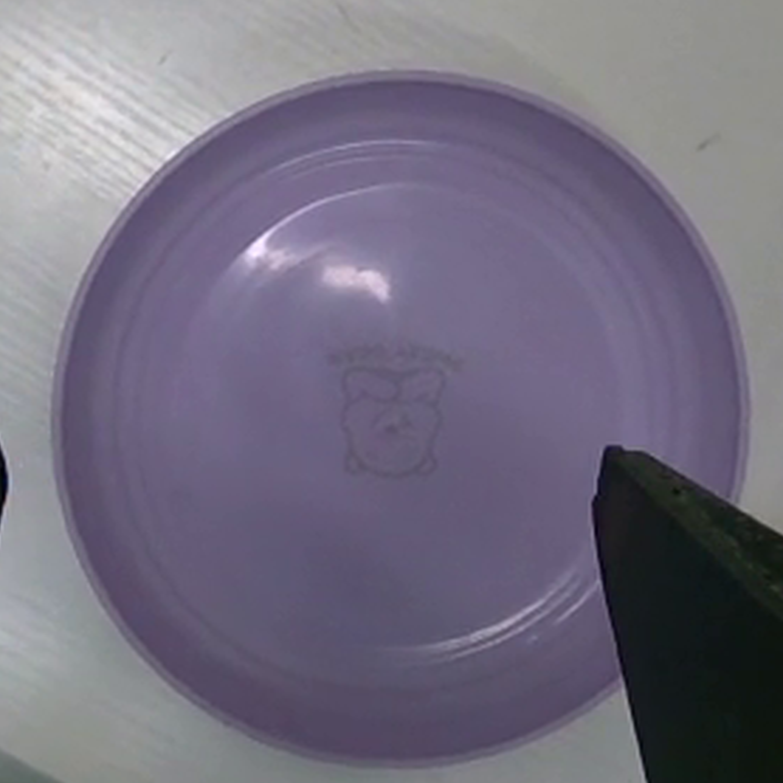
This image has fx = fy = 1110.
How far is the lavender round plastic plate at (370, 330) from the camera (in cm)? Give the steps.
Actual size ≈ 19.8 cm
Edges: (206, 708), (573, 120)
Size in the image = √((573 - 206)² + (708 - 120)²) = 693 px
Depth = focal length × actual size / size in the image = 1110 × 19.8 / 693 = 31.7 cm
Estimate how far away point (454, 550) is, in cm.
33.7
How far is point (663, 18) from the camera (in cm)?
33.5
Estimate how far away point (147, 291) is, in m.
0.318
